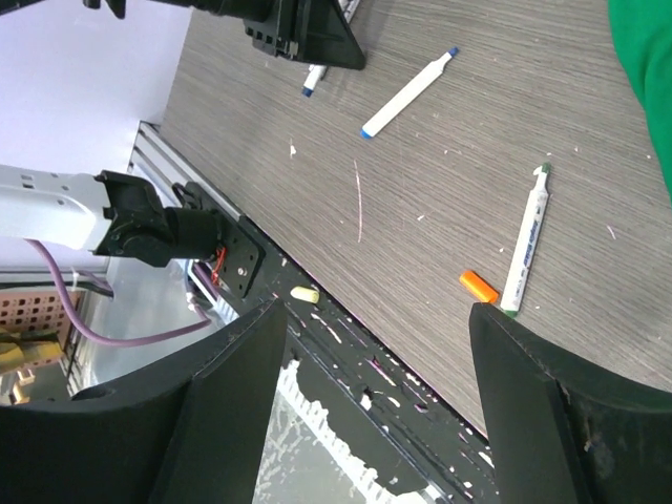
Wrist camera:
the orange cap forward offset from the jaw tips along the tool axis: 4.6 inches.
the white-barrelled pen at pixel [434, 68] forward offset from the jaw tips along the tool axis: 10.8 inches.
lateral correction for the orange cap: Right.
